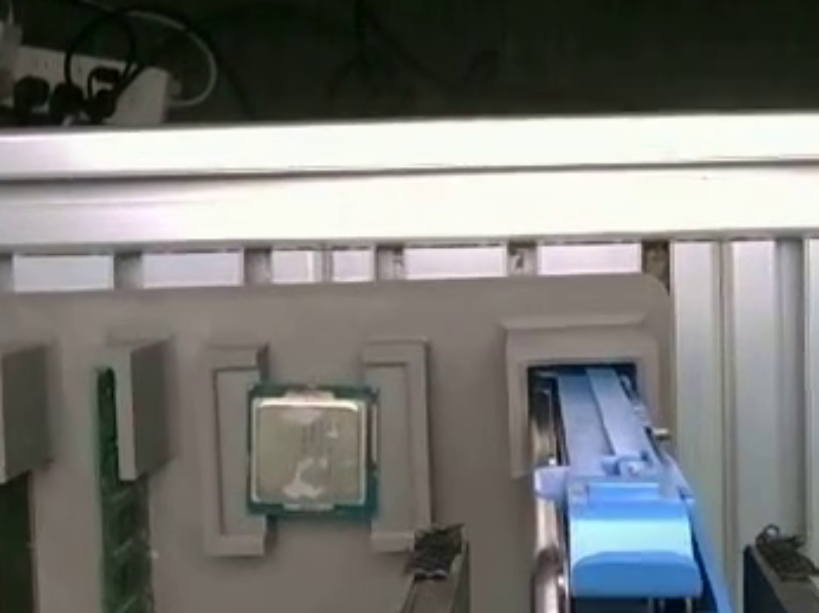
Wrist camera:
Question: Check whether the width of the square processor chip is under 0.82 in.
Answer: no

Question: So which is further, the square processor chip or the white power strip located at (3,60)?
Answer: the white power strip

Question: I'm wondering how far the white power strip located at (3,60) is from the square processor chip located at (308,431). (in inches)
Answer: 40.4 in

